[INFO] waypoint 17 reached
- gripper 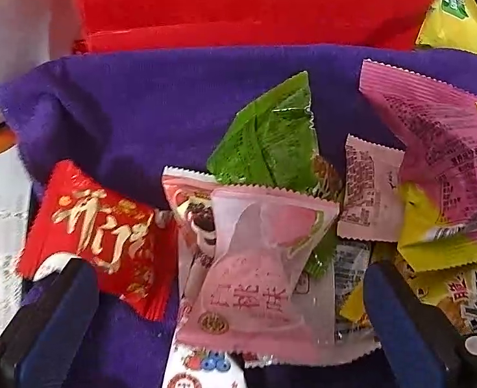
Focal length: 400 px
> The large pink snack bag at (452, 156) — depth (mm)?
152 mm.
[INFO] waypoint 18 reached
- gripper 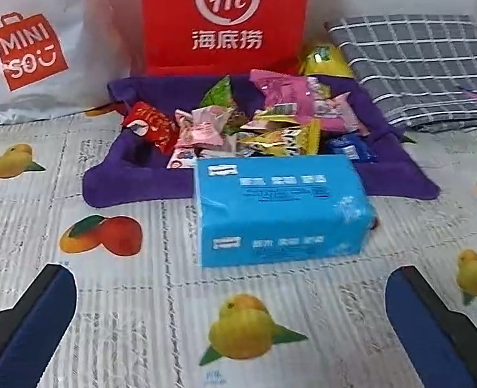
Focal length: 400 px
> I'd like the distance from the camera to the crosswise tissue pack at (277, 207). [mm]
336 mm.
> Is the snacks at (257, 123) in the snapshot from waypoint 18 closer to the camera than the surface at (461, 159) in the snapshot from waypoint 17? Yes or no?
No.
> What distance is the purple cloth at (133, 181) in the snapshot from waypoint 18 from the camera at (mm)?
395 mm.
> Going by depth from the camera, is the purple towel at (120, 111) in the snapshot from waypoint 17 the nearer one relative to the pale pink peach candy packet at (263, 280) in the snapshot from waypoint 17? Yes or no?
No.
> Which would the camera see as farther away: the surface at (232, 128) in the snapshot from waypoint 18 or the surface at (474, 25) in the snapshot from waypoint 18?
The surface at (474, 25) in the snapshot from waypoint 18.
